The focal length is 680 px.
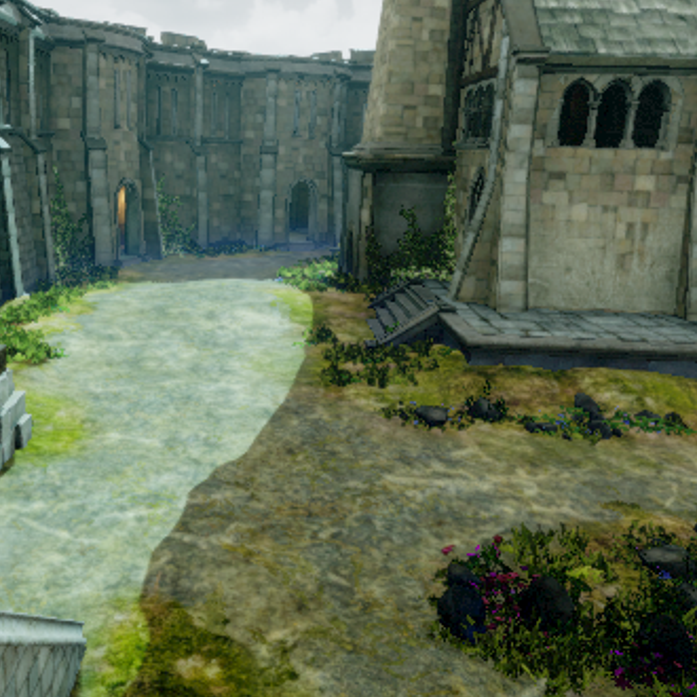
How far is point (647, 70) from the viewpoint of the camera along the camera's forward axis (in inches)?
736

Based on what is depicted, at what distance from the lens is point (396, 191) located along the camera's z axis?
2392cm

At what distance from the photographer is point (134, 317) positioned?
1896 cm

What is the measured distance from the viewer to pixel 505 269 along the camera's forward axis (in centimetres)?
1889

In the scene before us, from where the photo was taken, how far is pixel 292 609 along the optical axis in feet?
26.7

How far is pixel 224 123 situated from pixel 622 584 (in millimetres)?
32164

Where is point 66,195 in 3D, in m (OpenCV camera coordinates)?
(-12.04, -6.54, 26.78)

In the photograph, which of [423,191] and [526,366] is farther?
[423,191]

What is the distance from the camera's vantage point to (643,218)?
1968 cm

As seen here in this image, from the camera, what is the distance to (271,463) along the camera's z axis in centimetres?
1164

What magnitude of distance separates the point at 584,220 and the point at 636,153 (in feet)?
7.28

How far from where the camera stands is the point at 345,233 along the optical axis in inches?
1126

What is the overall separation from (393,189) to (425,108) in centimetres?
292

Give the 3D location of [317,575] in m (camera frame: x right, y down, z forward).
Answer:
(-0.46, 2.82, 8.82)

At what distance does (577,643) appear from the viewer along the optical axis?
769 cm

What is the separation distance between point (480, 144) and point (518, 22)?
3434 millimetres

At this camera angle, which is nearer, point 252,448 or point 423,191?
point 252,448

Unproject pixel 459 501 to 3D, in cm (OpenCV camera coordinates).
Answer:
(159, 230, 1112)

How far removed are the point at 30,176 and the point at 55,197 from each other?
3420 millimetres

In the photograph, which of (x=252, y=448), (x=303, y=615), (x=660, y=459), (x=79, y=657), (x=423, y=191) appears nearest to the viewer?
(x=79, y=657)

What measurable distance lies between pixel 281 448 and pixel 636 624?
5868 millimetres

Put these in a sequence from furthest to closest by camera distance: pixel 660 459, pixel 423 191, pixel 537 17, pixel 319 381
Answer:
pixel 423 191 → pixel 537 17 → pixel 319 381 → pixel 660 459

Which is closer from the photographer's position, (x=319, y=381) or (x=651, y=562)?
(x=651, y=562)
